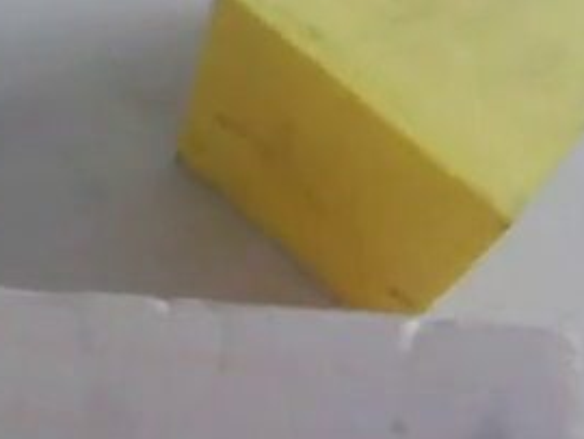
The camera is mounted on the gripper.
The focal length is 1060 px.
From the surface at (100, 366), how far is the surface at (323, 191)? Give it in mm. 95 mm
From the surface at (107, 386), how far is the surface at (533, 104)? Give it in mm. 96 mm
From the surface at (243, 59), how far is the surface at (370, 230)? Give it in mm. 38 mm
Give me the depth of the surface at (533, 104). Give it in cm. 17.1 cm
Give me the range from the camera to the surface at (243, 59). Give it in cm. 17.8 cm
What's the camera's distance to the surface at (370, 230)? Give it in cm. 19.0 cm
